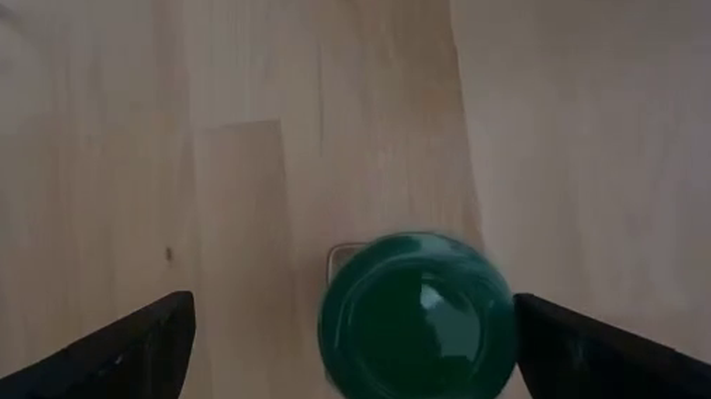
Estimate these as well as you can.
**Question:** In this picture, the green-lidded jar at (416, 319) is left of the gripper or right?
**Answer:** Right, that's it.

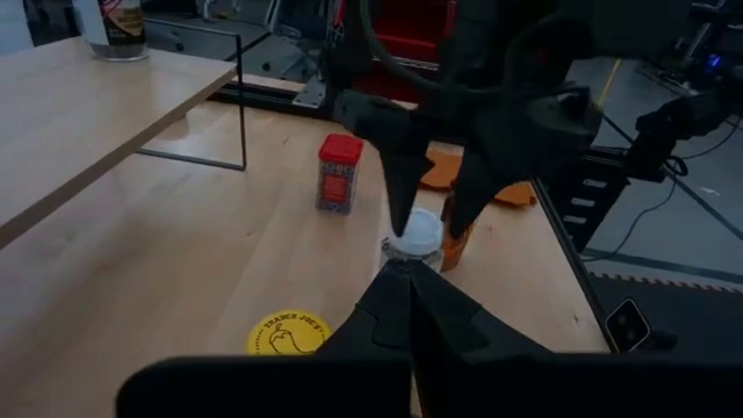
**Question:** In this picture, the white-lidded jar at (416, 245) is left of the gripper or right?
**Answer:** Right, that's it.

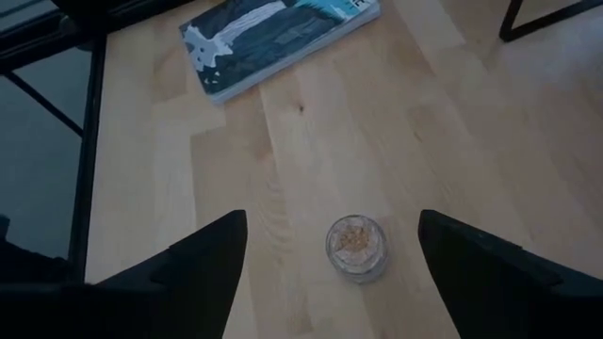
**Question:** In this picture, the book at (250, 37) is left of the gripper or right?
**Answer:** Left, that's it.

